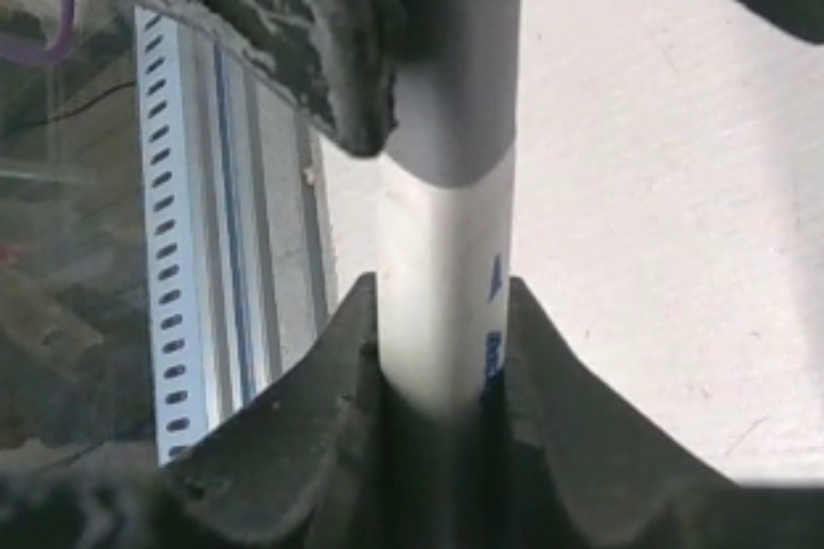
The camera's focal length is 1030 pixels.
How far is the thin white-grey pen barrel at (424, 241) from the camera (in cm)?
9.3
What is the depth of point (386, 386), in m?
0.104
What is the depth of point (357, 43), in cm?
6.6
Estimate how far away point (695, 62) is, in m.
0.283
